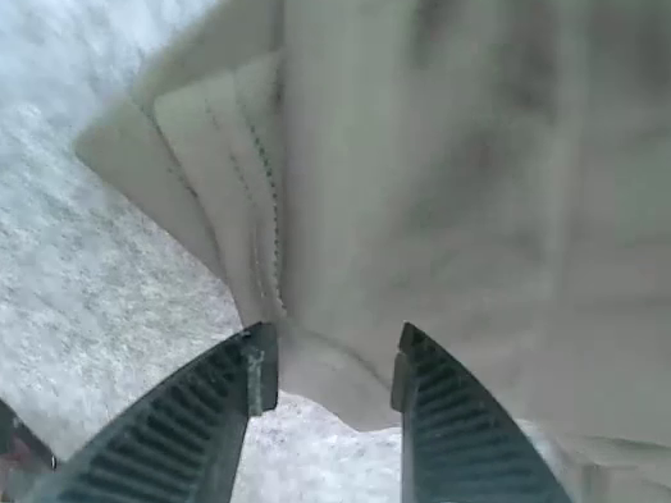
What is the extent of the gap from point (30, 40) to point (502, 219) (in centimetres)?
10.9

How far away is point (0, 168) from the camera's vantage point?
0.461ft

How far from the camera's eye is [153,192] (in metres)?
0.141

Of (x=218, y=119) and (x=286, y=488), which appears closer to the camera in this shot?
(x=218, y=119)

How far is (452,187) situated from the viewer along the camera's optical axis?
129 mm

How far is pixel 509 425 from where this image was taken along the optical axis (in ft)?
0.323

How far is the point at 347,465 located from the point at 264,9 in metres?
0.170

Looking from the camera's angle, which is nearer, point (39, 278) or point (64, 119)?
point (64, 119)

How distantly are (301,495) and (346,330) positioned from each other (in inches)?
4.56

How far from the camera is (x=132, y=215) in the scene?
148 millimetres

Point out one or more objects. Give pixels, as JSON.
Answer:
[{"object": "dark shirt", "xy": [473, 133]}]

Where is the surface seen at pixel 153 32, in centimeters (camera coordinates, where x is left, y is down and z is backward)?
(3.7, -4.4, -11.5)

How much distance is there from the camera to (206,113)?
4.89 inches

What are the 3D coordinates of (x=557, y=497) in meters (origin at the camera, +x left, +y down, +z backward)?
(-0.031, 0.035, -0.083)

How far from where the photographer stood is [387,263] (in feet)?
0.463

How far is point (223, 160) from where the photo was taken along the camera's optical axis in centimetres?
12.8

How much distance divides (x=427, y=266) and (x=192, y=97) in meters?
0.068

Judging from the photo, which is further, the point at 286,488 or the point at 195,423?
the point at 286,488
